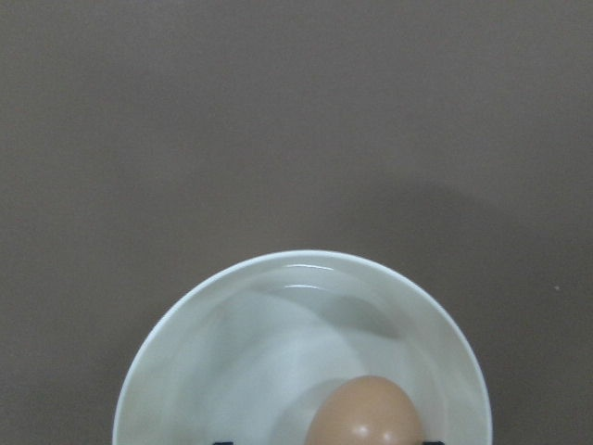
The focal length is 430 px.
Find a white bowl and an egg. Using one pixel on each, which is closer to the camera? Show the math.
White bowl: pixel (185, 372), depth ≈ 17.3 cm
Egg: pixel (363, 413), depth ≈ 14.6 cm
Compare the depths: 14.6 < 17.3
Closer to the camera: egg
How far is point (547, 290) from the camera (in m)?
0.194
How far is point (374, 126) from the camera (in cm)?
19.0
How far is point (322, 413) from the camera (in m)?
0.155
